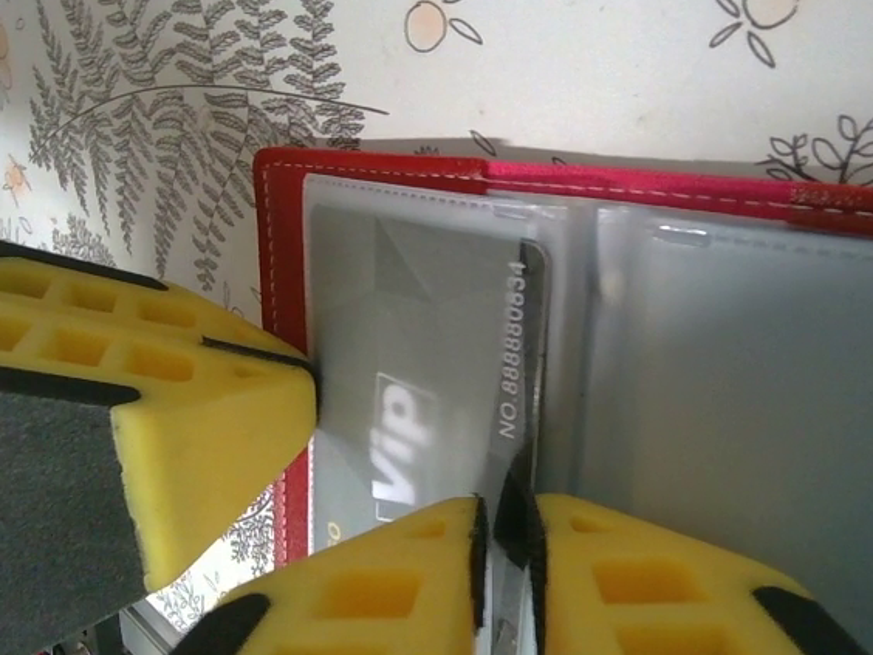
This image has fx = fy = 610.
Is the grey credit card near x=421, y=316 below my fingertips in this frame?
No.

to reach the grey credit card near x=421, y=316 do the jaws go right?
no

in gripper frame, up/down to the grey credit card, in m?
Just 0.025 m up.

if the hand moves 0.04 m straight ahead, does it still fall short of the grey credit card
no

